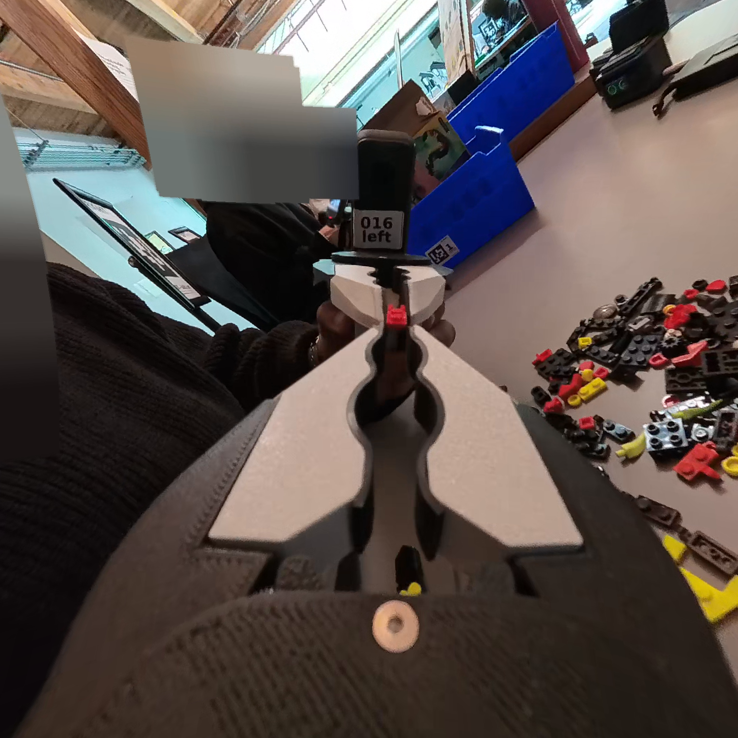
- camera-nearest of point (452, 450) and point (241, 31): Point (452, 450).
- depth reading for point (528, 453): 78 millimeters.
- point (298, 312) to point (241, 31) straight line: 5746 millimeters.
- distance point (528, 453) to point (655, 325): 212 millimeters.
- point (424, 733) → point (488, 481) length: 40 millimeters.
- point (424, 733)/point (655, 325) farther from lens: Point (655, 325).
